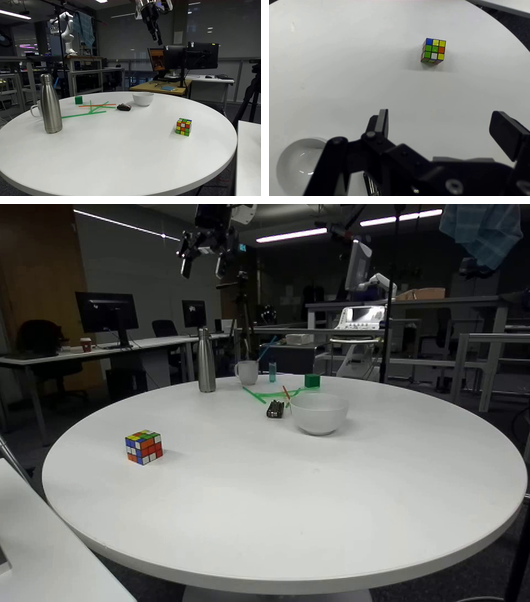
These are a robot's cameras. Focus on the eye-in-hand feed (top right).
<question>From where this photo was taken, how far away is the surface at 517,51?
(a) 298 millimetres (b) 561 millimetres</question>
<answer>b</answer>
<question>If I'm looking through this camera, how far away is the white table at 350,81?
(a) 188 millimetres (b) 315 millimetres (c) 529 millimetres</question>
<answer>c</answer>
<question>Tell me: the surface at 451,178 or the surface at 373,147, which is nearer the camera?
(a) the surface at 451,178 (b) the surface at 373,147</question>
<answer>a</answer>
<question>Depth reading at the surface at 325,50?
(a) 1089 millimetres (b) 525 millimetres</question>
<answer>b</answer>
